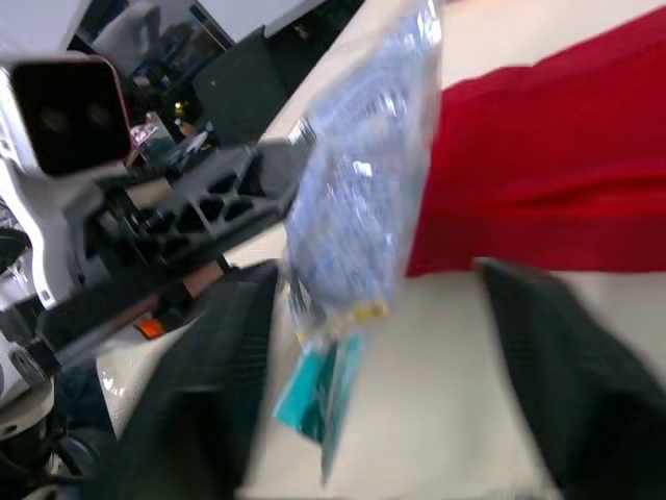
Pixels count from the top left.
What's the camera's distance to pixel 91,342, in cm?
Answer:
12.5
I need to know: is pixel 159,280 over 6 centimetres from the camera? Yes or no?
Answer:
yes
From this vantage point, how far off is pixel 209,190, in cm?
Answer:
14.7
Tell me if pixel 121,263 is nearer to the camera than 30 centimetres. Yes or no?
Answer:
yes
